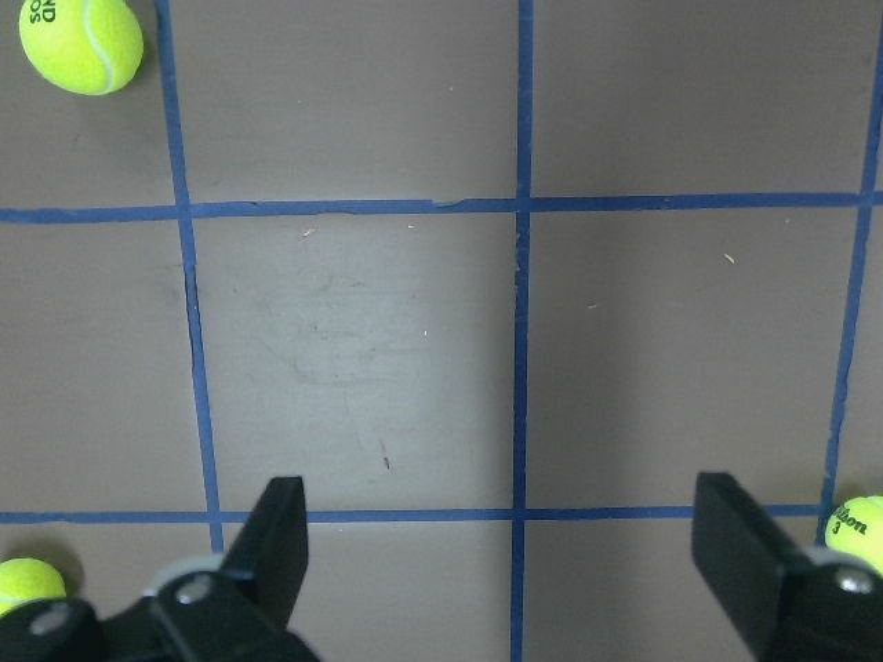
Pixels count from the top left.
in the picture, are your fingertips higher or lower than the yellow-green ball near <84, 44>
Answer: Lower.
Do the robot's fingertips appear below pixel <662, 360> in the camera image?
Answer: Yes.
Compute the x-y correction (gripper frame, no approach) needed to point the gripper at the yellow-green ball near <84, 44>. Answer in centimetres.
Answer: 23.4 centimetres to the left; 15.7 centimetres up.
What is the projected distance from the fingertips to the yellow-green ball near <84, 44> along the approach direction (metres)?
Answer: 0.251 metres.
